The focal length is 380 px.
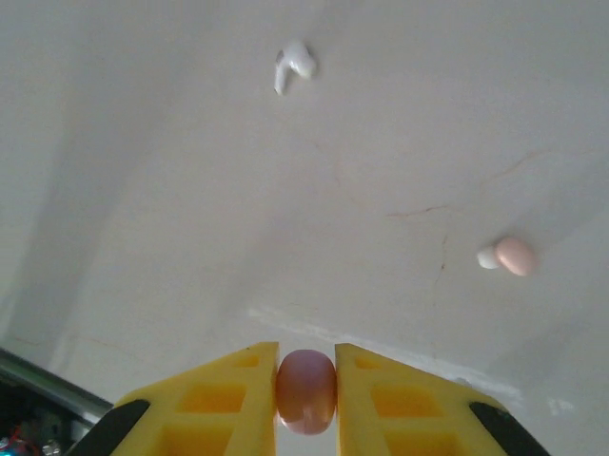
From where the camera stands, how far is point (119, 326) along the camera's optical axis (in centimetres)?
32.6

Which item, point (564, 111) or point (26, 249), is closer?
point (564, 111)

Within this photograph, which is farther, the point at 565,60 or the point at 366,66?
the point at 366,66

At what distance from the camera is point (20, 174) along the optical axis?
1.169 ft

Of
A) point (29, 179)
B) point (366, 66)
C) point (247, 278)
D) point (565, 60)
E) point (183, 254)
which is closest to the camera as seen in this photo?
point (565, 60)

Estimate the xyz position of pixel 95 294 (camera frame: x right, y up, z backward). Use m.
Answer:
(-0.186, -0.060, -0.333)

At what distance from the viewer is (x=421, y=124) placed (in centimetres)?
21.6

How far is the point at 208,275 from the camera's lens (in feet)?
0.930

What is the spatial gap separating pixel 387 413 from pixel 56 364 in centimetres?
40.5

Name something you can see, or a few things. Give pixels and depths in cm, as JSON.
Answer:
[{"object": "white earbud", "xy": [292, 65], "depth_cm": 23.0}, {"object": "peach earbud", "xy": [515, 256], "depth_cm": 19.4}, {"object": "small pinkish-purple earbud", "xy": [304, 389], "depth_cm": 8.3}]

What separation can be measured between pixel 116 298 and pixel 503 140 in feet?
1.039

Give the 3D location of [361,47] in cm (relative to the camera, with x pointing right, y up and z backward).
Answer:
(3.5, 10.9, -22.4)

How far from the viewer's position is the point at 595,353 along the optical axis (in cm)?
19.4

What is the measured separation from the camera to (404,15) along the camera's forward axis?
0.697 ft

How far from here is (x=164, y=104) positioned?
0.283 metres

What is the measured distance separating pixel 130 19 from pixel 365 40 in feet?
0.623

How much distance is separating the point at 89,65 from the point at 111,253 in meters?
0.159

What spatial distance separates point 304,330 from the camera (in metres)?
0.257
